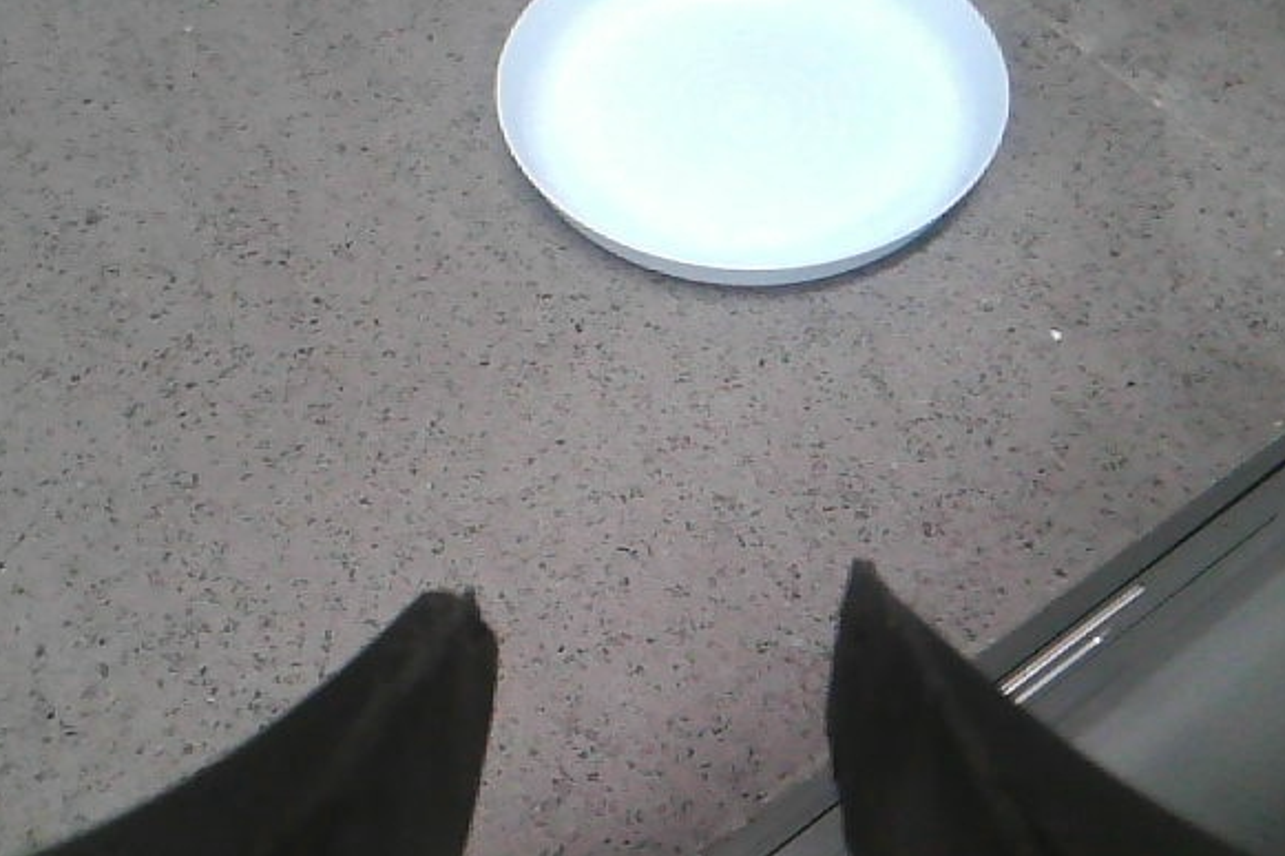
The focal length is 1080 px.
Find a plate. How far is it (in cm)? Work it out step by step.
Position in the image: (742, 111)
Opposite edges: (498, 112), (1007, 112)
Span in the image = 1007 - 498 = 509 px
Actual span ≈ 18.1 cm
Depth = focal length · actual span / span in the image = 1080 · 18.1 / 509 = 38.4 cm
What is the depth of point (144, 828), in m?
0.072
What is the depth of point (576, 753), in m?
0.286
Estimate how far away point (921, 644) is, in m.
0.105
